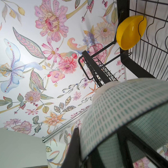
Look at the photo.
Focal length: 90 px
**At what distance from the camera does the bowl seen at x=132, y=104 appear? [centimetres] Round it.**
6

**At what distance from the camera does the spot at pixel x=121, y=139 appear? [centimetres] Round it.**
13

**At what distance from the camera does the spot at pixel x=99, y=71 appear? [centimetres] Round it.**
28

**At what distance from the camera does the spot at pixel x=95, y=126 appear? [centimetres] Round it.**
7

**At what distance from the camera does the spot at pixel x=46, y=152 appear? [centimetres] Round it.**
88

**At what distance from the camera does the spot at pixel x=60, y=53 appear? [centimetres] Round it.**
48

